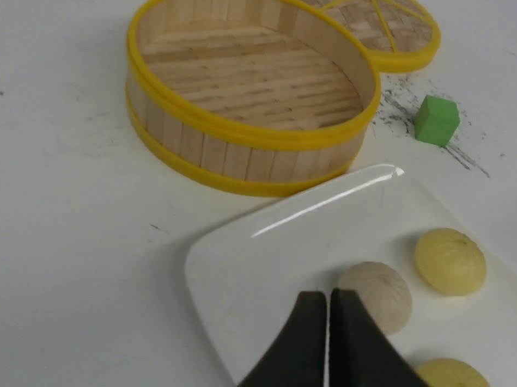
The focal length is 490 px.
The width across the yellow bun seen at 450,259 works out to 5.0 cm.
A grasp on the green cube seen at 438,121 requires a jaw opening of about 4.3 cm.
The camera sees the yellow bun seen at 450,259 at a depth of 35.6 cm.
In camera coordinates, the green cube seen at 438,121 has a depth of 49.4 cm.
